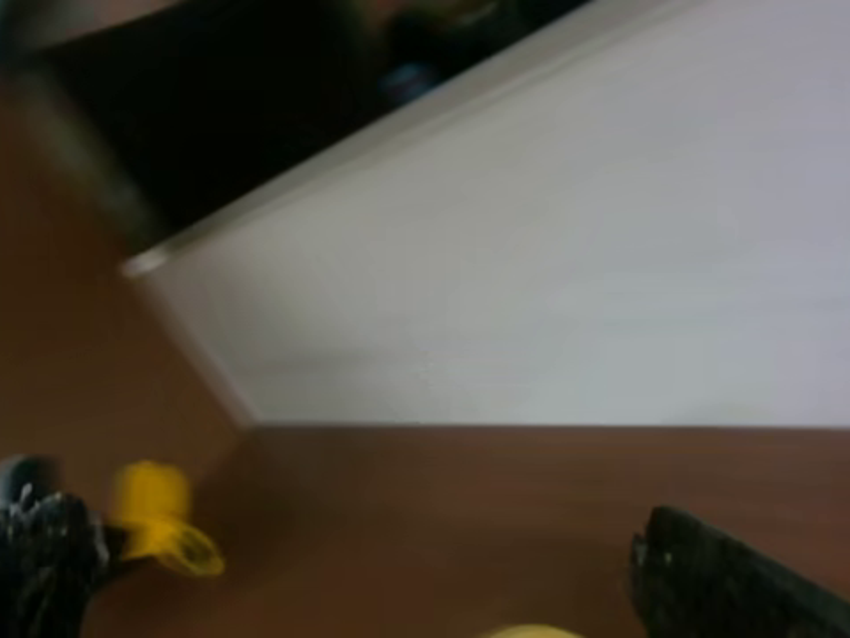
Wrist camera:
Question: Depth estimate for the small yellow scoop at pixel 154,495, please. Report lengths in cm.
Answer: 39.1 centimeters.

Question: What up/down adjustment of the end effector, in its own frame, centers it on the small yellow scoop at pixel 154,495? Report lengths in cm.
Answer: Down by 20.1 centimeters.

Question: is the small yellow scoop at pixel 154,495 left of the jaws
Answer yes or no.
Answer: Yes.

